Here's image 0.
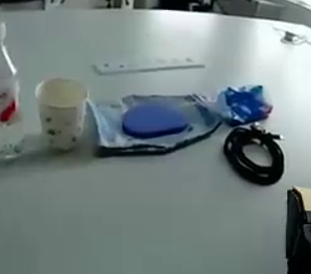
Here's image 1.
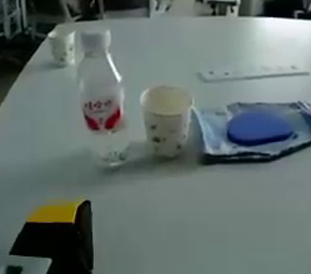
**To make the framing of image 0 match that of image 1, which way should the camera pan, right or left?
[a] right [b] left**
[b] left

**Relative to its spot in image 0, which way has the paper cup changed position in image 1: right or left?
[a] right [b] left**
[a] right

